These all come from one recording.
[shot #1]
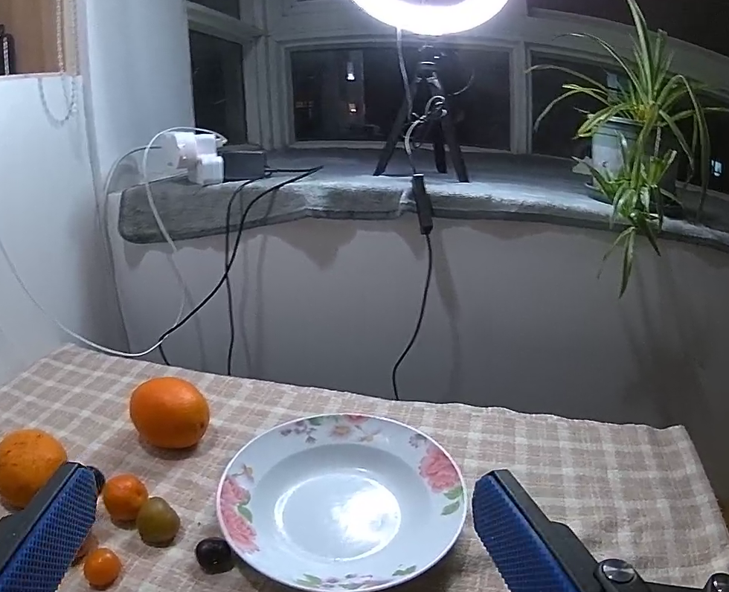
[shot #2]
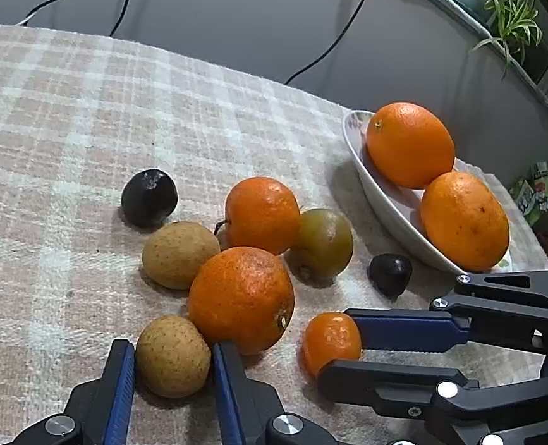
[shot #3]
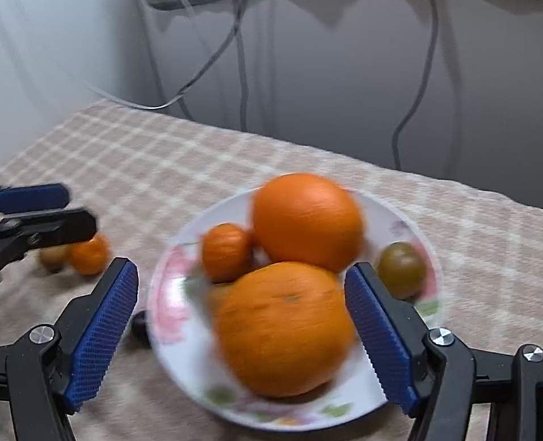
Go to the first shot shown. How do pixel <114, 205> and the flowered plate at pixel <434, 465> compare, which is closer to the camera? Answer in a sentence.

In the comparison between pixel <114, 205> and the flowered plate at pixel <434, 465>, the closer to the camera is the flowered plate at pixel <434, 465>.

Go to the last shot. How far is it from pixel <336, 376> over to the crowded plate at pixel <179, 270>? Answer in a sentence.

The straight-line distance between pixel <336, 376> and the crowded plate at pixel <179, 270> is 12.1 centimetres.

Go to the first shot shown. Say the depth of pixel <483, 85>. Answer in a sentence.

The camera sees pixel <483, 85> at a depth of 117.4 centimetres.

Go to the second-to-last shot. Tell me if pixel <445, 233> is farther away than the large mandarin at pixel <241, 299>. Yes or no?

yes

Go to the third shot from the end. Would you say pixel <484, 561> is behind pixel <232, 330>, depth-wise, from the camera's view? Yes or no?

no

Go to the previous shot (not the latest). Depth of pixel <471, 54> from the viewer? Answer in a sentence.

The distance from the camera to pixel <471, 54> is 57.2 centimetres.

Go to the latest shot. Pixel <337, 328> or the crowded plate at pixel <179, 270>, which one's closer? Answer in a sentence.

Measured from the camera, the closer of the crowded plate at pixel <179, 270> and pixel <337, 328> is pixel <337, 328>.

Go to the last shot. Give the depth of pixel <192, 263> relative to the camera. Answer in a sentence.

Pixel <192, 263> appears at a camera distance of 23.5 centimetres.

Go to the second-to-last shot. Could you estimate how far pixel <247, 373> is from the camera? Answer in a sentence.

Seen from the camera, pixel <247, 373> lies at a depth of 13.5 centimetres.

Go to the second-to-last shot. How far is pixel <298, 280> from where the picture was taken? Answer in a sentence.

From the lens, pixel <298, 280> is about 18.7 centimetres away.

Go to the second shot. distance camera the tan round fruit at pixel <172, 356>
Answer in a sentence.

Relative to the camera, the tan round fruit at pixel <172, 356> sits at a depth of 10.7 centimetres.

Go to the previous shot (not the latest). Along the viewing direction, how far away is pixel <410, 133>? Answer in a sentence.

The camera sees pixel <410, 133> at a depth of 26.4 centimetres.

